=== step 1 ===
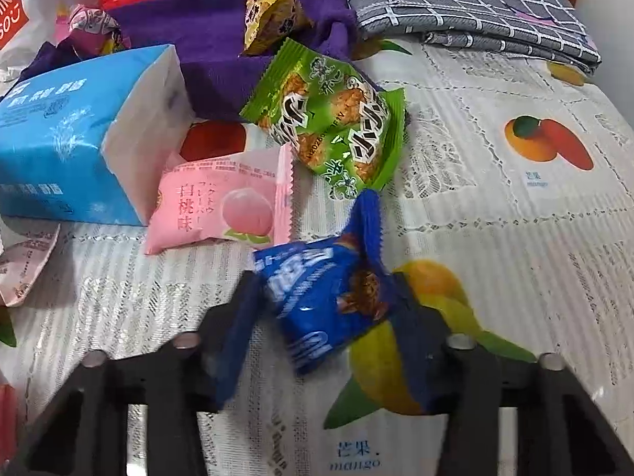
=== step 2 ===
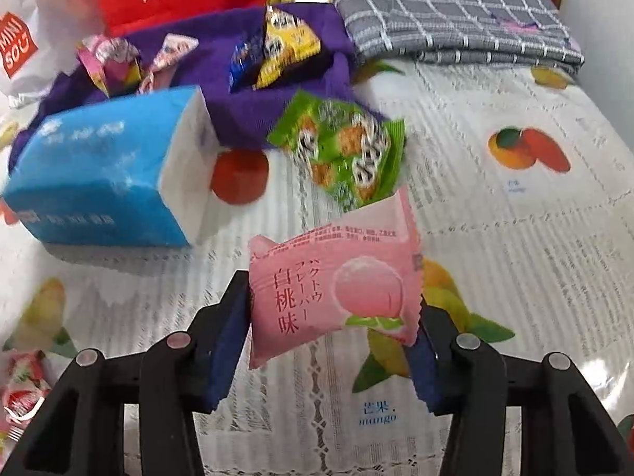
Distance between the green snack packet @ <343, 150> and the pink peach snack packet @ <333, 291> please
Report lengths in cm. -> 10.4
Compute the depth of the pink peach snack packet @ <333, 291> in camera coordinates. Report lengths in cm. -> 8.9
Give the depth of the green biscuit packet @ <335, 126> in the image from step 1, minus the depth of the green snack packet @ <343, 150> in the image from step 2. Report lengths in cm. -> -3.5
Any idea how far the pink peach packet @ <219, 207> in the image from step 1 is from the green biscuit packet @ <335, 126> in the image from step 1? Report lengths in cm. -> 6.2
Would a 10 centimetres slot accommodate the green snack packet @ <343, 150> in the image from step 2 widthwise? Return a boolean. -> true
